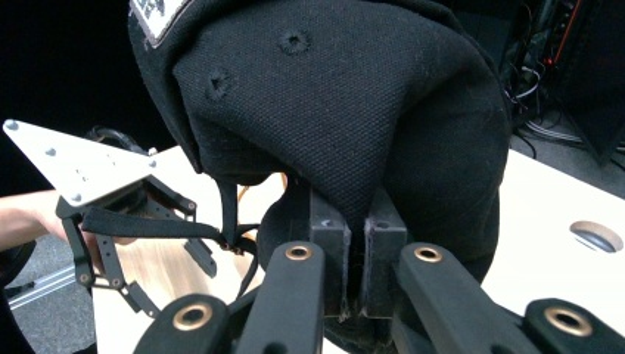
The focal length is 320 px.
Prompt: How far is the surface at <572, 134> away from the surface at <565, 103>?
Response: That's roughly 0.18 m.

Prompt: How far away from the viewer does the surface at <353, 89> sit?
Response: 0.08 m, roughly.

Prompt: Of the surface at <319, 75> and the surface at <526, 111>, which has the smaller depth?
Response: It's the surface at <319, 75>.

